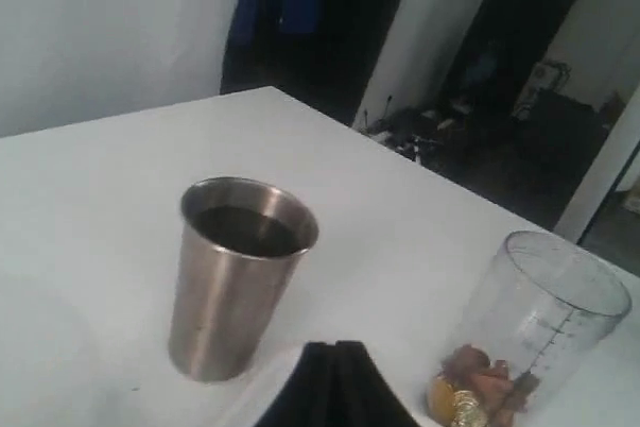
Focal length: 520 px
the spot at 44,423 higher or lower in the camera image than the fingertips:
Lower.
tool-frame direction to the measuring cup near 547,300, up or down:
Down.
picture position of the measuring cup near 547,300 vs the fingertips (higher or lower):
Higher.
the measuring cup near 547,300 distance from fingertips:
24.2 cm.
